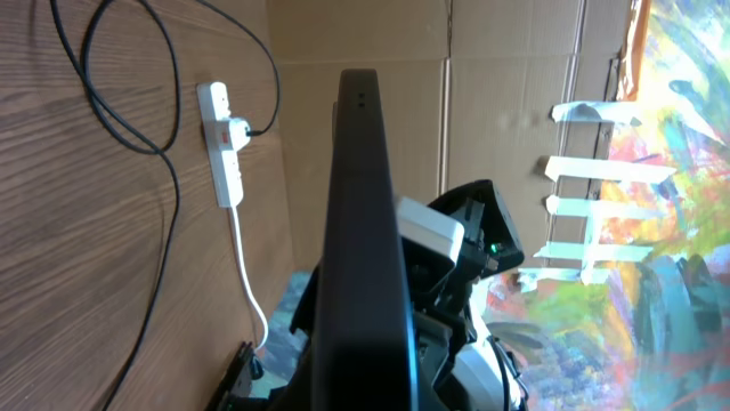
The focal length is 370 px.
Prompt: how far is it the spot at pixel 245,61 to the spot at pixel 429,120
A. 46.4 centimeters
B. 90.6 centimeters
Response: A

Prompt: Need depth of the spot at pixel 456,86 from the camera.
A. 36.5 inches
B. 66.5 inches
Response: A

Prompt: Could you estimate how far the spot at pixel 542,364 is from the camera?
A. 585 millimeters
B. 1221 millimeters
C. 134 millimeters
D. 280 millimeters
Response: B

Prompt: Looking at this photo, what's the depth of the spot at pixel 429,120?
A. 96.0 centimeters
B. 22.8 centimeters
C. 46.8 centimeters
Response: A

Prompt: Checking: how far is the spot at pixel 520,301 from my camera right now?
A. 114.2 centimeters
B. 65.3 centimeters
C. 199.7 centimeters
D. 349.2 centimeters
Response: A

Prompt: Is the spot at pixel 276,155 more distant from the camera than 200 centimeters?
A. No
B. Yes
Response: A

